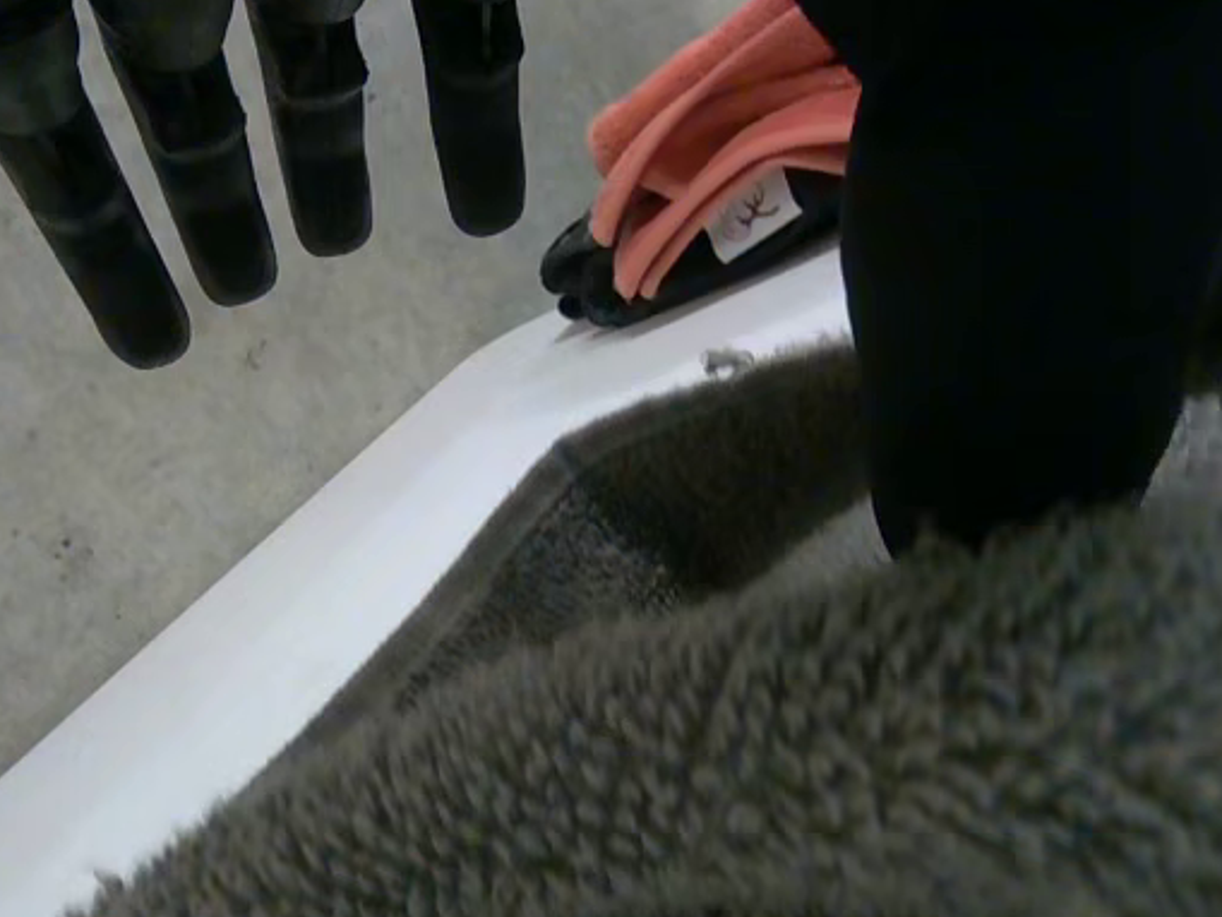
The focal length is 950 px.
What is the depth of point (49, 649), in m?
0.53
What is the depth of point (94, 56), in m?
0.66
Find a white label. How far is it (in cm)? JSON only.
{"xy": [762, 210], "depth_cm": 44.9}
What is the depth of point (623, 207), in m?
0.49
